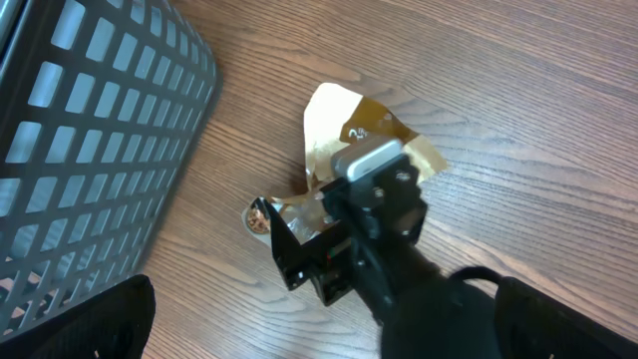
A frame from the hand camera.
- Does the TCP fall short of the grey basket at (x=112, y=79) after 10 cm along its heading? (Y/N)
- Y
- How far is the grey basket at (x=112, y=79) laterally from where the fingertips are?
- left: 15.3 cm
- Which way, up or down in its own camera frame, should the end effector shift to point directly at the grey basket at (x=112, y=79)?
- up
